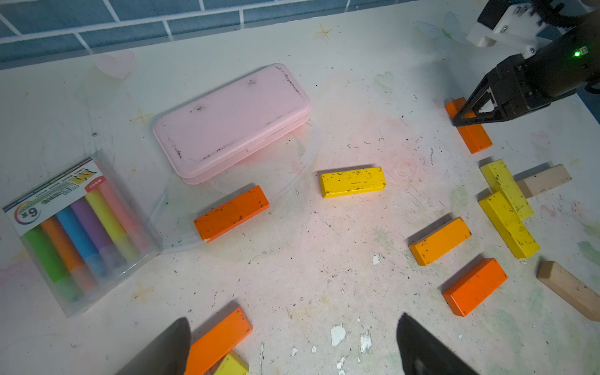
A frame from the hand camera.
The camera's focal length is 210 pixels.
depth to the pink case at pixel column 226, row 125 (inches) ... 10.5
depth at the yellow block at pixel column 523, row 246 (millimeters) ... 292
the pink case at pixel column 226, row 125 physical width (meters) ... 0.092
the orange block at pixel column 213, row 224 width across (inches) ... 1.2
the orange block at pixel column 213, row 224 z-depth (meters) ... 0.251
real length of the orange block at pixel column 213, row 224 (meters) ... 0.086
